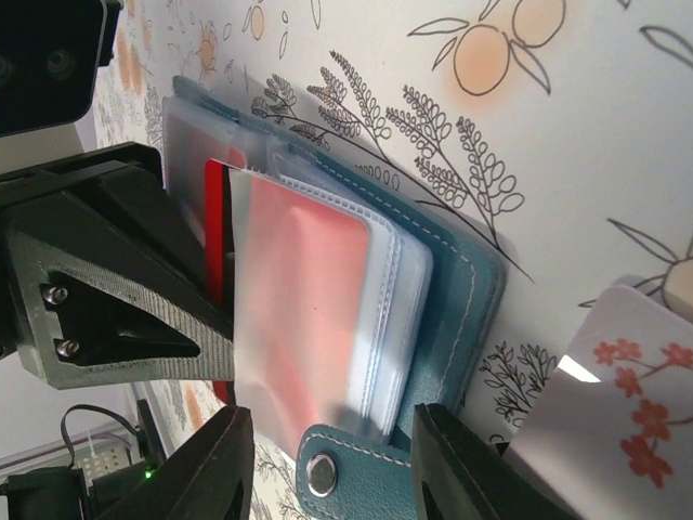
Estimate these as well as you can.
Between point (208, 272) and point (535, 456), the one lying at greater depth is point (208, 272).
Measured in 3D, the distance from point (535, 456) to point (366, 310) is 4 centimeters.
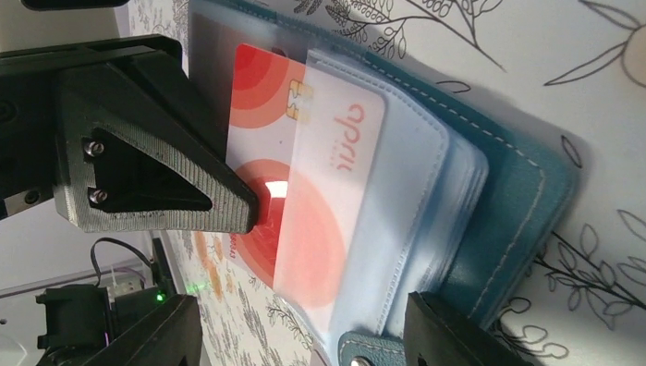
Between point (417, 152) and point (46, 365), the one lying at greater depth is point (46, 365).
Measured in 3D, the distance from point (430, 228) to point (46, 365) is 47 centimeters.
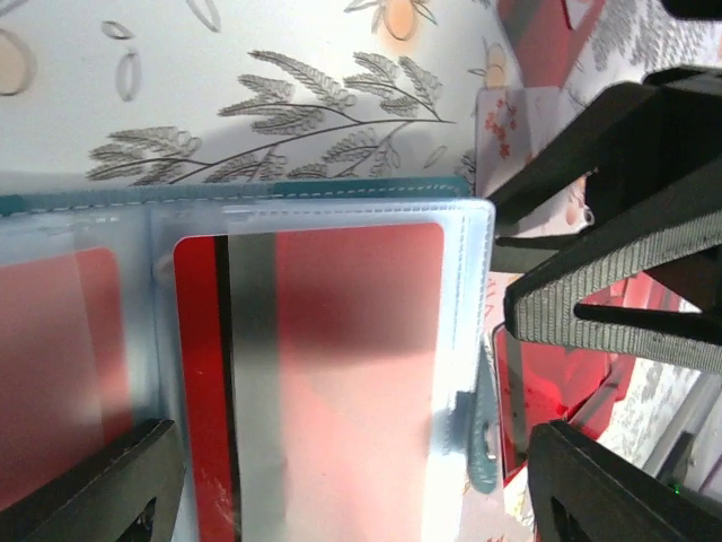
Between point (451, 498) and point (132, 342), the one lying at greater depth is point (451, 498).
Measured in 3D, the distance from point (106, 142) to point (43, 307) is 3 centimeters.
